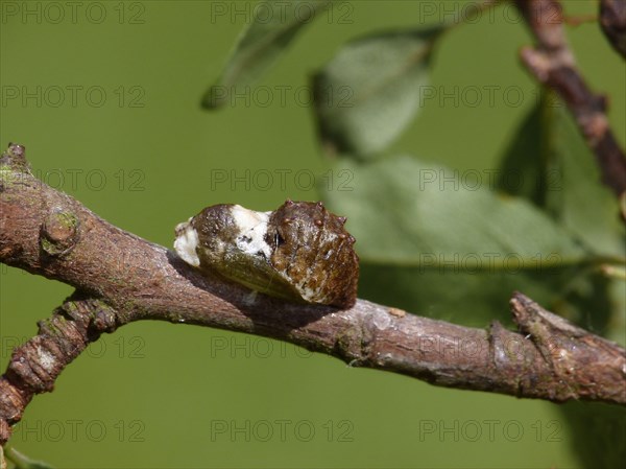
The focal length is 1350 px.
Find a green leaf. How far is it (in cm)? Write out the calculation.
Position in the image: (453, 242)
Endpoints: (323, 196), (586, 284)
Apparent size = sqrt((586 - 323)^2 + (284 - 196)^2) = 277 px
True size: about 3.0 cm
Depth = focal length * true size / apparent size = 1350 * 3.0 / 277 = 14.6 cm
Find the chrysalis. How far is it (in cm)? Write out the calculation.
Position in the image: (274, 251)
Endpoints: (176, 230), (358, 267)
Apparent size = sqrt((358 - 176)^2 + (267 - 230)^2) = 186 px
True size: about 1.4 cm
Depth = focal length * true size / apparent size = 1350 * 1.4 / 186 = 10.2 cm
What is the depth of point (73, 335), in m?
0.105
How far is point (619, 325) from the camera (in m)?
0.145
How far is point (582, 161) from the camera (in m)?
0.154
